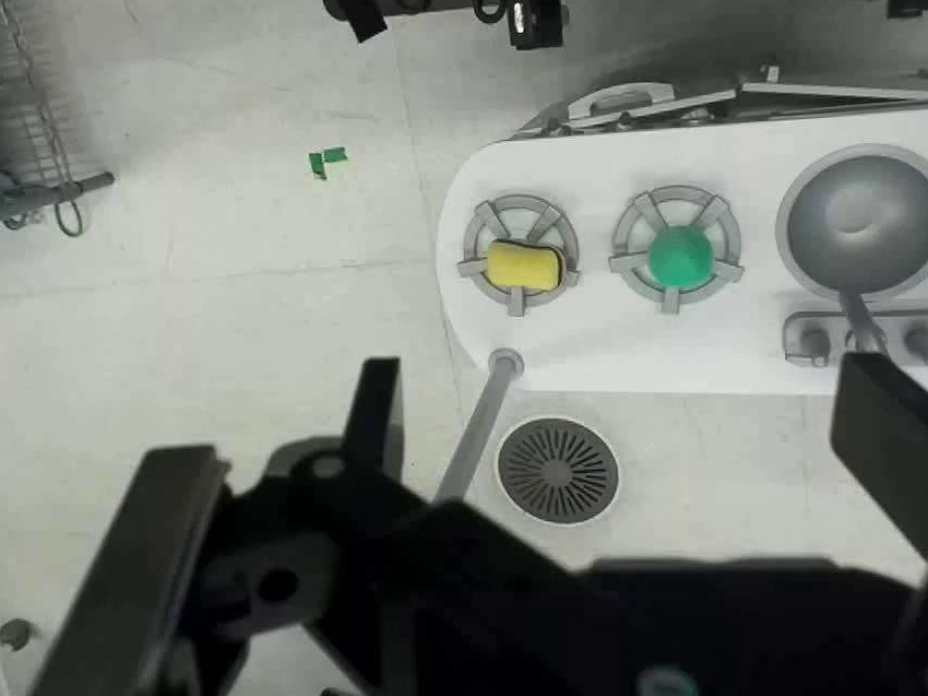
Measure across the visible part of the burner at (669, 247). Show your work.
True size ≈ 13.3 cm
Edge pixels: (619, 273), (731, 216)
Apparent size = √((731 - 619)² + (273 - 216)²) = 126 px
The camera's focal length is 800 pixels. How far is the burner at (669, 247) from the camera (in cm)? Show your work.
Distance from the camera = focal length × true size / apparent size = 800 × 13.3 / 126 = 84.4 cm
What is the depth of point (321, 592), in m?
0.115
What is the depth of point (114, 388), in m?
1.763
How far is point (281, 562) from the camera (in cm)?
11.1
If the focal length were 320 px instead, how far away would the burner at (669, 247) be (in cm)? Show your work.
Distance from the camera = focal length × true size / apparent size = 320 × 13.3 / 126 = 33.8 cm
